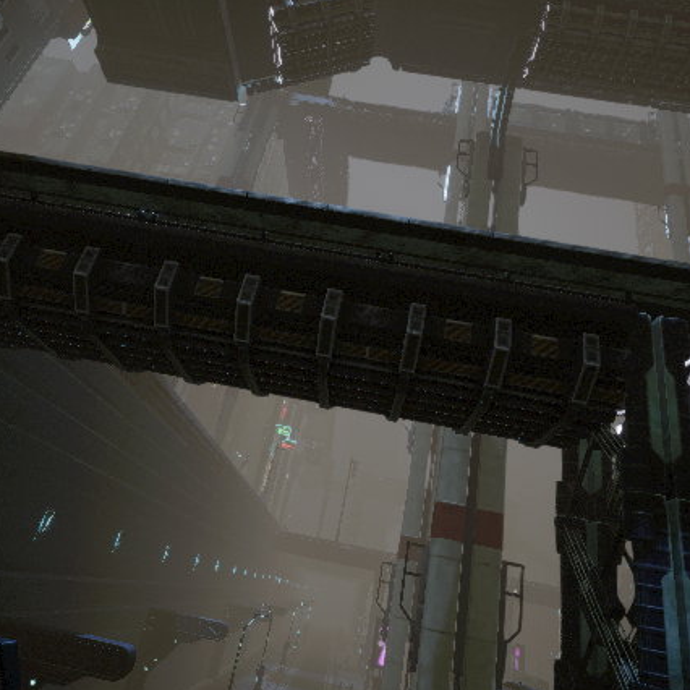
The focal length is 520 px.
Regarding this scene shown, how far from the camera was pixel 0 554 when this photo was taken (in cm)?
1326

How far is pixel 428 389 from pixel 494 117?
19236 mm

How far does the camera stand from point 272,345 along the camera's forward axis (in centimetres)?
844

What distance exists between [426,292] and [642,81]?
19658 mm

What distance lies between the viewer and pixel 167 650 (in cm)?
2336

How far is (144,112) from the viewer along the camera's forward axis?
6532 cm

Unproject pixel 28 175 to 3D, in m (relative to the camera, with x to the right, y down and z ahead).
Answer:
(-5.20, -2.80, 8.56)

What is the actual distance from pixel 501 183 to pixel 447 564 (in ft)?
51.8

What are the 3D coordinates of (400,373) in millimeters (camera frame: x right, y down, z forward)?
(895, 436, 8225)

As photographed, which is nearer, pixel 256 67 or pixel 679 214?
pixel 256 67

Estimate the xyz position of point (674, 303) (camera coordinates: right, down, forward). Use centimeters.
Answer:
(535, -68, 830)

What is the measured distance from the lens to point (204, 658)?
123ft

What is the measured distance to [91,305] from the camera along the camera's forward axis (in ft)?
27.9

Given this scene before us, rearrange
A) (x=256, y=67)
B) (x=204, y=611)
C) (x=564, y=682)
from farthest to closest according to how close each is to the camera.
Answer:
(x=204, y=611)
(x=256, y=67)
(x=564, y=682)

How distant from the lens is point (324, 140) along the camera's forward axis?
1748 inches

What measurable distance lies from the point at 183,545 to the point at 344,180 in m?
35.1

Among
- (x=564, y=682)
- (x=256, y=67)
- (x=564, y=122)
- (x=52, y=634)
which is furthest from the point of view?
(x=564, y=122)

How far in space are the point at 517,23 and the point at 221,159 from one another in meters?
46.4

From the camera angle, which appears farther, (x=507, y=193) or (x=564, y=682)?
(x=507, y=193)

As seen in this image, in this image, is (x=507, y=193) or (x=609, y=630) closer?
(x=609, y=630)

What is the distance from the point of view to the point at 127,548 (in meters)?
20.8

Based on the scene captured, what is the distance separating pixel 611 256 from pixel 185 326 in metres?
6.67

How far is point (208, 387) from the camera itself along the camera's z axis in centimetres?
5675
